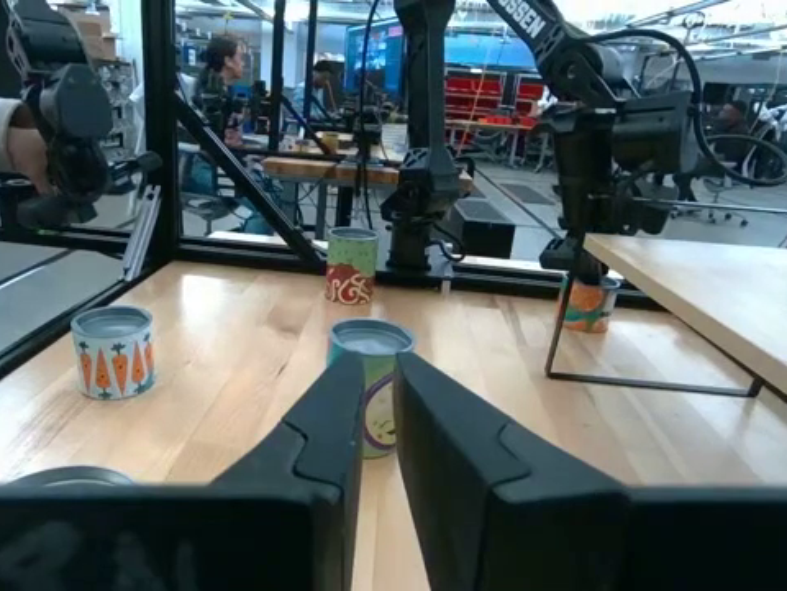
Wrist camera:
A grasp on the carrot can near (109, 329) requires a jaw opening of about 5.8 centimeters.
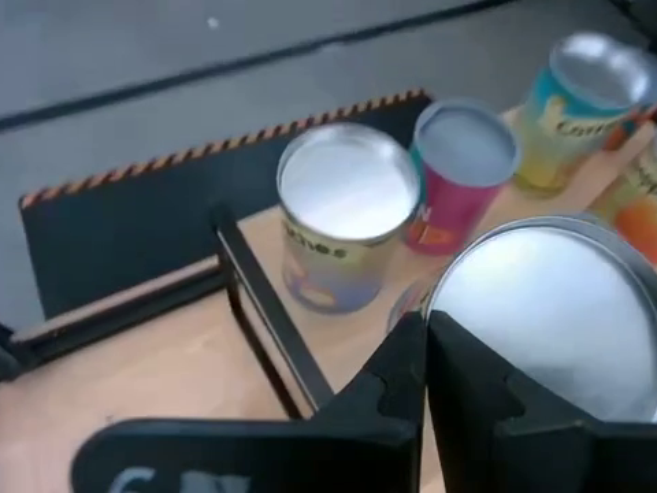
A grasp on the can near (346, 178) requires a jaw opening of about 5.9 centimeters.
